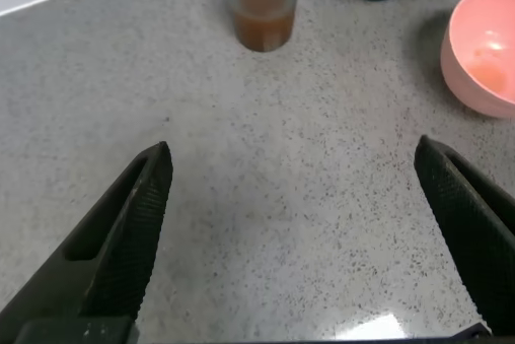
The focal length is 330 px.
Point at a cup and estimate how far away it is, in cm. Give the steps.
Pixel: (262, 11)
Opposite edges: (232, 16), (294, 16)
Apparent size = 294 - 232 = 62 px
Physical size ≈ 6.7 cm
Distance = focal length · physical size / apparent size = 330 · 6.7 / 62 = 35.7 cm
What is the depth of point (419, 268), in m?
0.32
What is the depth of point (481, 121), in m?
0.36
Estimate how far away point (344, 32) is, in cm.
40.4
